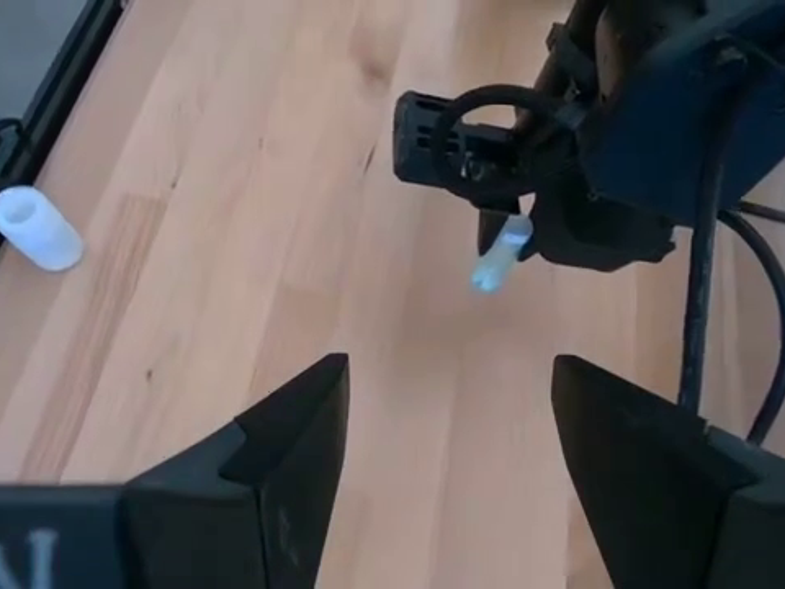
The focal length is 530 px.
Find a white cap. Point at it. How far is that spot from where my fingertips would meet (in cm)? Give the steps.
Where the fingertips would meet: at (453, 380), depth ≈ 10.9 cm
White cap: at (28, 220), depth ≈ 32.1 cm
Forward = object depth − fingertip depth = 32.1 − 10.9 = 21.2 cm
Right of the fingertips ≈ -23.8 cm
Down from the fingertips ≈ -6.1 cm
Straight-line distance = √(forward² + right² + down²) = √(21.2² + (-23.8)² + (-6.1)²) = 32.5 cm
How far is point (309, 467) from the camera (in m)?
0.077
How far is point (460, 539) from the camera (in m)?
0.349
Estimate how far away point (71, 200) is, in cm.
38.5
